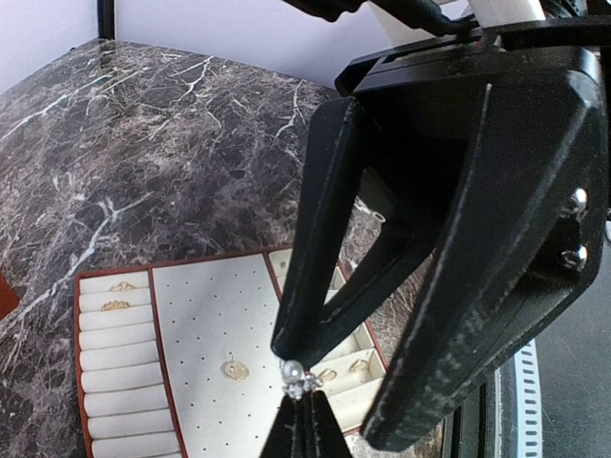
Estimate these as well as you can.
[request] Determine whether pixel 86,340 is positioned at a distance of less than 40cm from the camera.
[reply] Yes.
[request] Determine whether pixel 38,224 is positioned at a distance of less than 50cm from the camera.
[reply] Yes.
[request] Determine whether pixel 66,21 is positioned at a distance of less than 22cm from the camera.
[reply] No.
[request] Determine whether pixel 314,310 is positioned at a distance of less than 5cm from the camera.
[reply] No.
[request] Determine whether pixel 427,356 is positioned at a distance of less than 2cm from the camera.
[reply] No.
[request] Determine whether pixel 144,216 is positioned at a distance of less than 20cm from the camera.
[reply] No.
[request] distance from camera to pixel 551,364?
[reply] 26.7cm.
